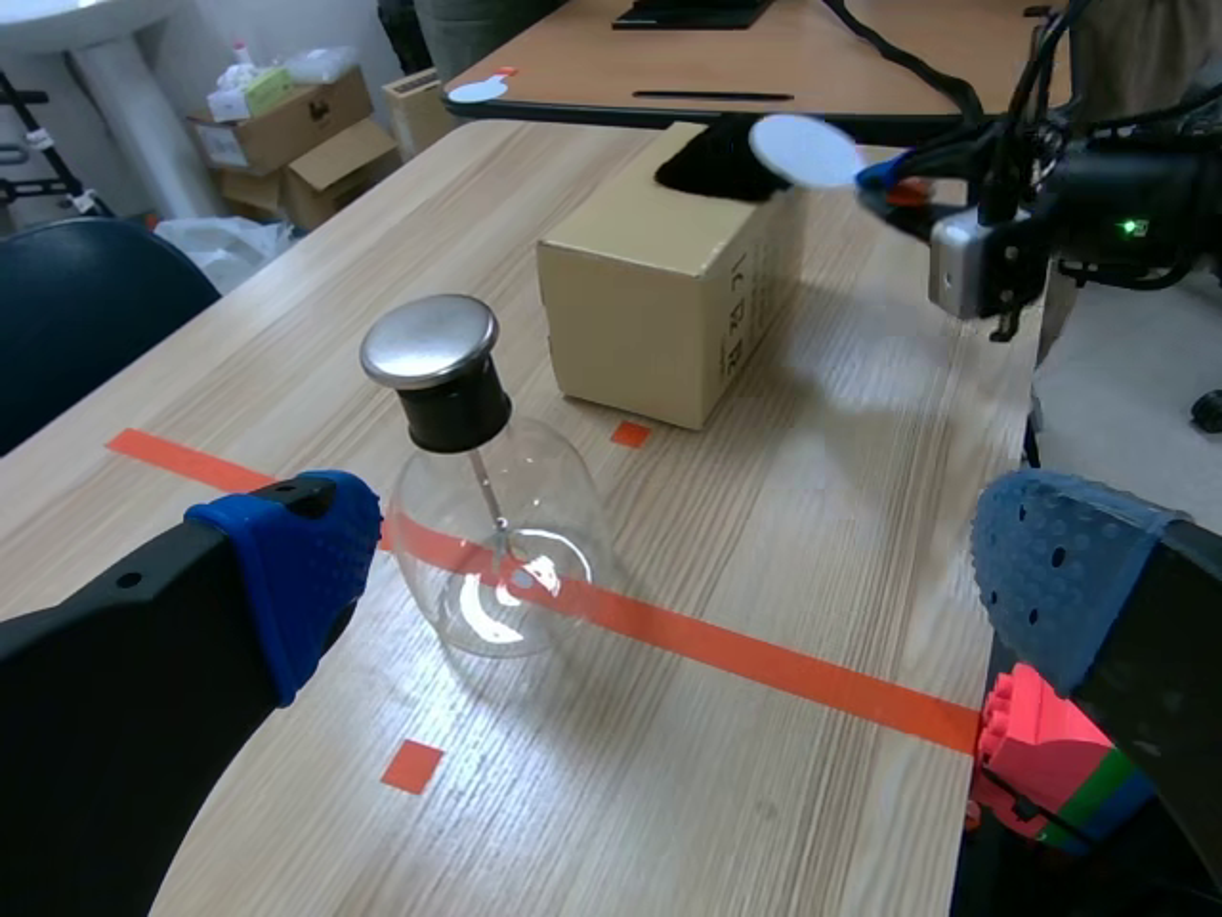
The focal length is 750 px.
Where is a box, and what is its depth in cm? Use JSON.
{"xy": [663, 285], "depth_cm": 37.6}
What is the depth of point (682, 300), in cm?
37.6
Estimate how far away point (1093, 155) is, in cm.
32.4
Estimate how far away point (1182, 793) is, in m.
0.08
